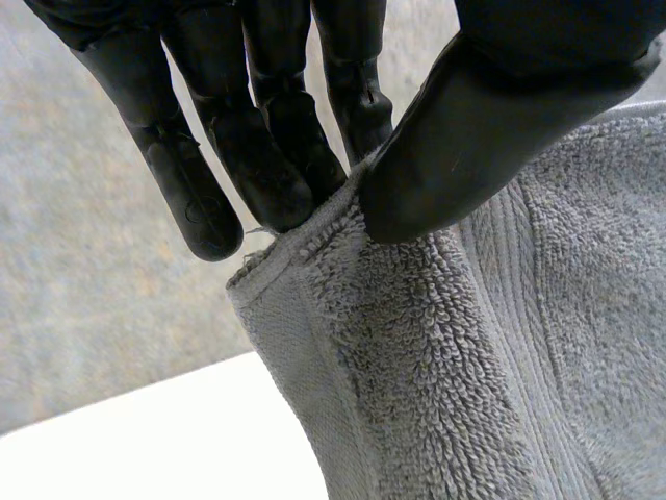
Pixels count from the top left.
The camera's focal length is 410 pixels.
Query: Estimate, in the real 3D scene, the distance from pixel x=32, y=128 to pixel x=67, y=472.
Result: My estimate is 42.5 centimetres.
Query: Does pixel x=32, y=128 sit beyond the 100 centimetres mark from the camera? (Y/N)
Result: N
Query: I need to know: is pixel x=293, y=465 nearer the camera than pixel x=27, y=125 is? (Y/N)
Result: Y
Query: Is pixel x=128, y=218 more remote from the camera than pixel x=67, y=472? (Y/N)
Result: Y
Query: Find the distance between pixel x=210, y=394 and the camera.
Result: Estimated at 55.3 centimetres.
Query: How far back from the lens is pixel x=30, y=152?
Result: I'd estimate 53.2 centimetres.
